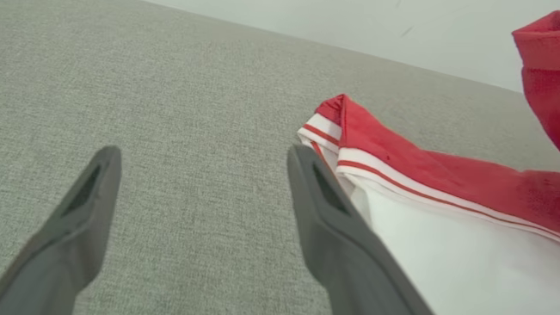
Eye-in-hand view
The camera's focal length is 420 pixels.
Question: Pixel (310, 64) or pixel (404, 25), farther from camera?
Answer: pixel (404, 25)

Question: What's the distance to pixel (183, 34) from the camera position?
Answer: 366 mm

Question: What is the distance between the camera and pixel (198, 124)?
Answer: 264 mm

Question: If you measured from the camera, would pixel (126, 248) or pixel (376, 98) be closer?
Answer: pixel (126, 248)

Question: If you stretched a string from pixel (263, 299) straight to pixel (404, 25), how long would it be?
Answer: 540 mm

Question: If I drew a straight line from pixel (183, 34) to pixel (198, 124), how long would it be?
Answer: 141 mm

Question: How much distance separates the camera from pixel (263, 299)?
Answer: 195 mm

